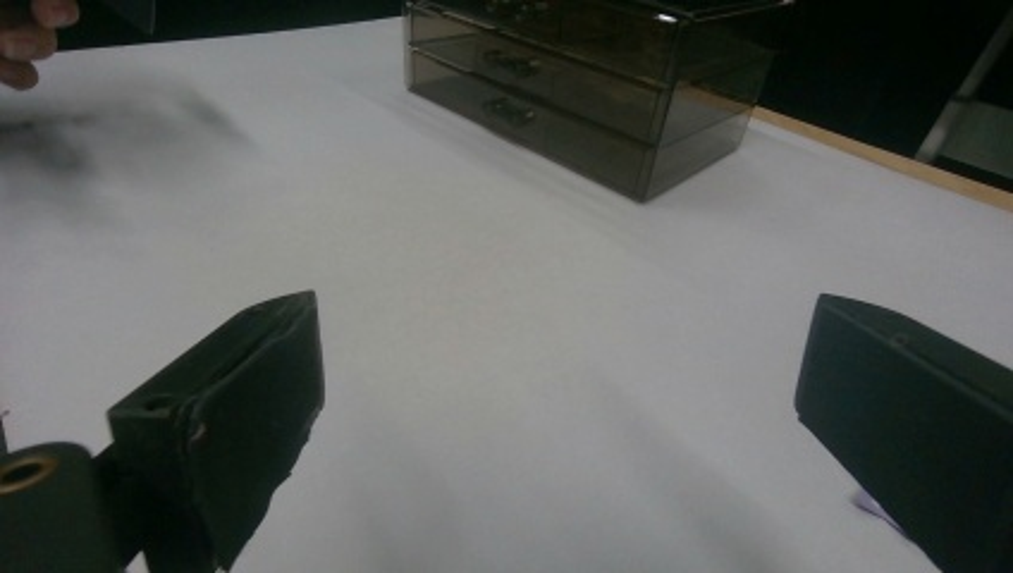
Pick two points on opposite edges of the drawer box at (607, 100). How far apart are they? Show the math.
Physical span ≈ 23.1 cm
Opposite edges: (433, 100), (753, 100)
Span in the image = 753 − 433 = 320 px
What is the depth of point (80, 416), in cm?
17.6
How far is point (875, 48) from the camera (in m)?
1.309
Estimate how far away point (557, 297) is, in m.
0.239
